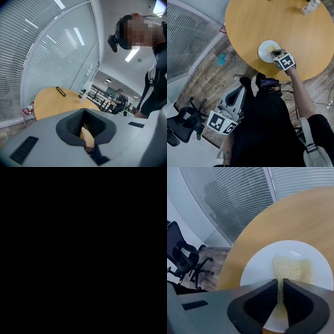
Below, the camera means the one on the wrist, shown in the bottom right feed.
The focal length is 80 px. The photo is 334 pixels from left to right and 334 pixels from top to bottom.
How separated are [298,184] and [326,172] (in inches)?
8.96

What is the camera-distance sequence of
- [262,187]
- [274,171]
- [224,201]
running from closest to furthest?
[274,171]
[262,187]
[224,201]

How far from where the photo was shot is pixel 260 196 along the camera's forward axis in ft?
2.069

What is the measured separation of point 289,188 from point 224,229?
1.115 meters

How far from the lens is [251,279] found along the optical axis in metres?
0.154

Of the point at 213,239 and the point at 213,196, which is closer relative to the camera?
the point at 213,196

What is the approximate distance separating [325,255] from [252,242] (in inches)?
7.11

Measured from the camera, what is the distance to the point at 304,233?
0.152 metres

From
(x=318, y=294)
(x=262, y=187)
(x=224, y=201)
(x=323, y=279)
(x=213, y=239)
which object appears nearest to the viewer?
(x=318, y=294)

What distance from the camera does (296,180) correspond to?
1.233ft

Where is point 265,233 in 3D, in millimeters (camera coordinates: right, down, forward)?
(41, -46, 221)

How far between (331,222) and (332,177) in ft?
1.711

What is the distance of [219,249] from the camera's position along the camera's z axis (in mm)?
1906

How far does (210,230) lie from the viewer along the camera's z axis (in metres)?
1.527

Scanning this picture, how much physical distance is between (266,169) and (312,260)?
2.174ft

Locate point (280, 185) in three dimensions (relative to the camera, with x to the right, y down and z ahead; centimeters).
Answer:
(18.7, -49.6, 46.9)

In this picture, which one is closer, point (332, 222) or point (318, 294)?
point (318, 294)

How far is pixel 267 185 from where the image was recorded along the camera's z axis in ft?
1.703

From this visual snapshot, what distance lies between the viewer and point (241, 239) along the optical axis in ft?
0.868

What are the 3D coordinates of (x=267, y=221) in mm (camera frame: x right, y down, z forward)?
(52, -98, 261)

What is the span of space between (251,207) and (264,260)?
0.761 metres

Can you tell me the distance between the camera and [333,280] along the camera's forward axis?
7.2 cm

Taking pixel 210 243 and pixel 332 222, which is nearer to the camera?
pixel 332 222
